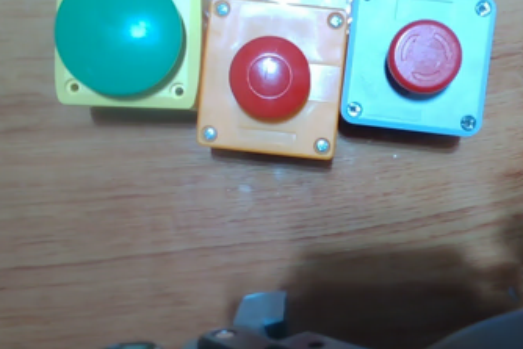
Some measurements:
After a quarter turn to the right, which edge would the yellow box at pixel 174,96 be closer to, the bottom or top? Answer: top
Is the yellow box at pixel 174,96 closer to the left or right edge of the photo? Answer: left
